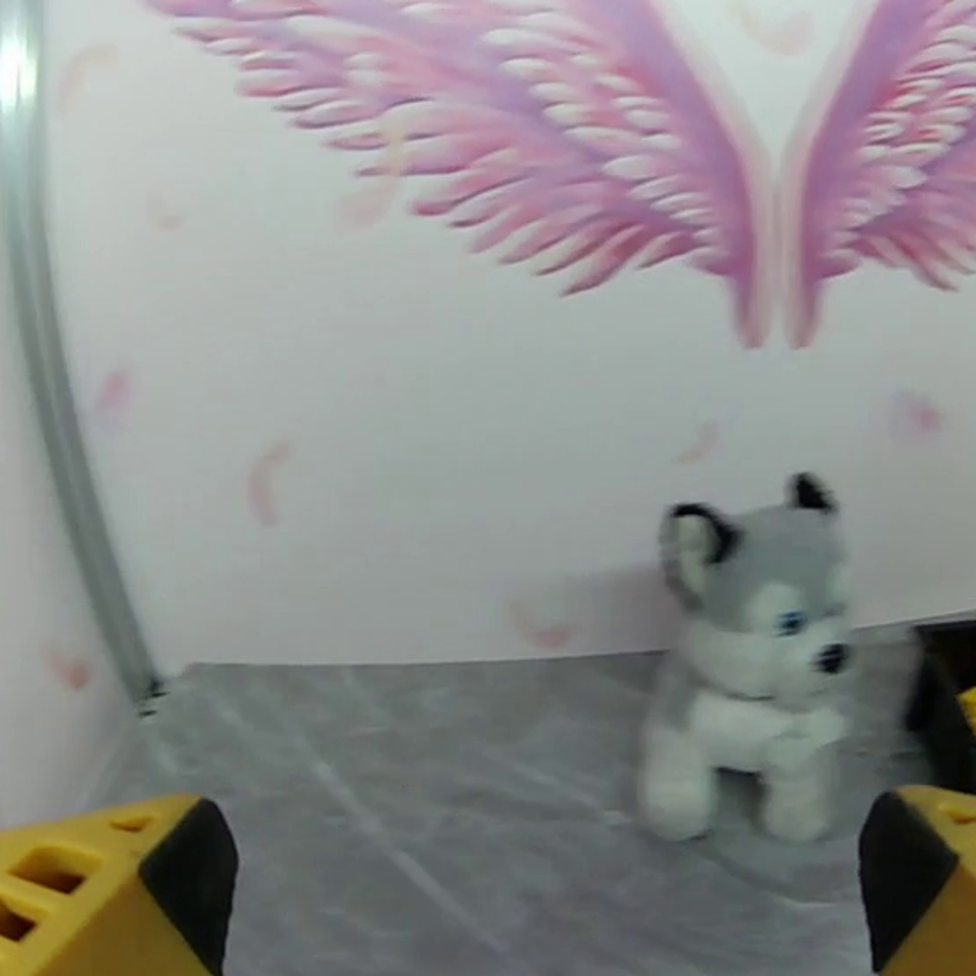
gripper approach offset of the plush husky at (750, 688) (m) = 0.233
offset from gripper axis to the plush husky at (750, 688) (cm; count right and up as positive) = (10.9, -19.8)
